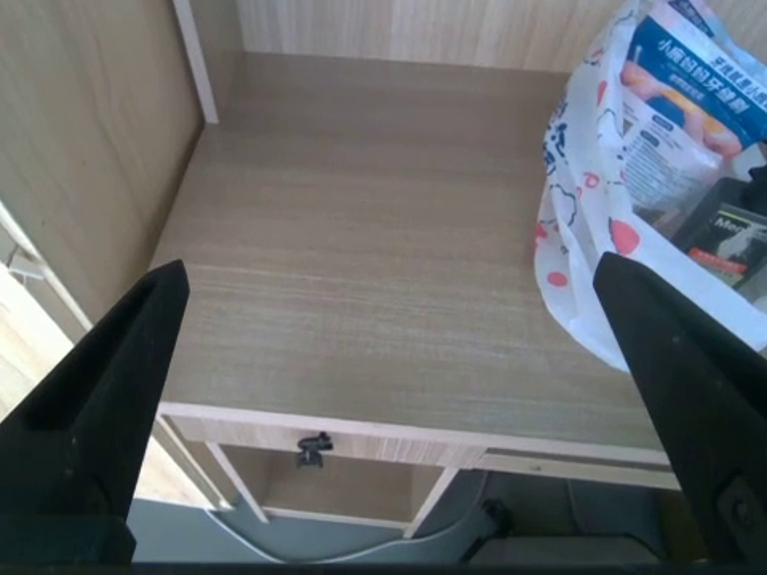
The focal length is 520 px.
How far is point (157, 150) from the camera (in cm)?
48.8
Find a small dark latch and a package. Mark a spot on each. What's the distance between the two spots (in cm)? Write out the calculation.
Small dark latch: pixel (317, 444), depth ~ 43.6 cm
Package: pixel (708, 101), depth ~ 40.3 cm
Offset across the image ~ 41.9 cm
Depth offset = 43.6 - 40.3 = 3.3 cm
Distance = sqrt(offset across the image**2 + depth offset**2) = sqrt(41.9**2 + 3.3**2) = 42.0 cm
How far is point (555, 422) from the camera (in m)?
0.40
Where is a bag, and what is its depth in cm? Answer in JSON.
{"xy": [590, 224], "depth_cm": 39.8}
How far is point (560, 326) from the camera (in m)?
0.45
